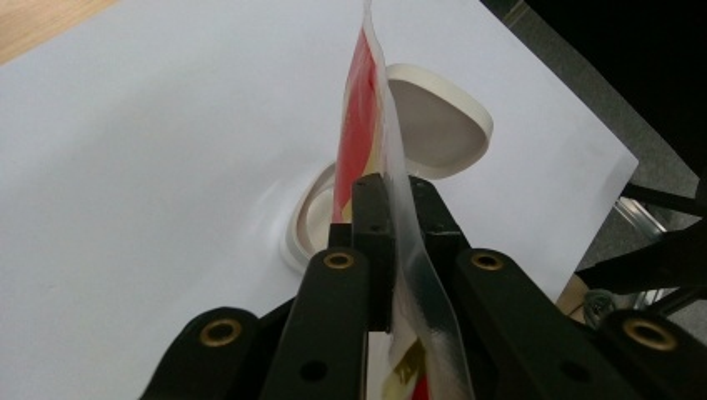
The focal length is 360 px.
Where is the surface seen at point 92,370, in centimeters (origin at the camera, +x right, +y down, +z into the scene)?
(-18.8, 12.3, 25.8)

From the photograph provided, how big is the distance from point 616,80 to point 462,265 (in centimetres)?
121.6

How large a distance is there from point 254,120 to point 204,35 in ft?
0.309

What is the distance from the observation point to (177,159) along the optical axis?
30.5 centimetres

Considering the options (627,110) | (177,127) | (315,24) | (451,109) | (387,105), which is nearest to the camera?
(387,105)

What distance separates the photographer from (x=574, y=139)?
1.355ft

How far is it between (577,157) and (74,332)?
502mm

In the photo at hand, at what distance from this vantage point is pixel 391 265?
0.086 m

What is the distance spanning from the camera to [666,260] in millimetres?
437

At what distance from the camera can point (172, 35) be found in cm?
32.7

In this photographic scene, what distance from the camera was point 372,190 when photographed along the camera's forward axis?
106mm

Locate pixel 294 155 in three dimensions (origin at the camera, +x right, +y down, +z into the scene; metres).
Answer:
(-0.054, -0.041, 0.332)

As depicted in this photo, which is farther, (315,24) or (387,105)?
(315,24)

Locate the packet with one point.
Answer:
[362, 125]

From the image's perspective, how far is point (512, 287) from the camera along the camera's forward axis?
0.066 m

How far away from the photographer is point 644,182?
123.8 cm

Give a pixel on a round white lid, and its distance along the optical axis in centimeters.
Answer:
(437, 125), 19.2 centimeters

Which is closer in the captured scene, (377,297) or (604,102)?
(377,297)

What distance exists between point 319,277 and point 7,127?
13.42 inches
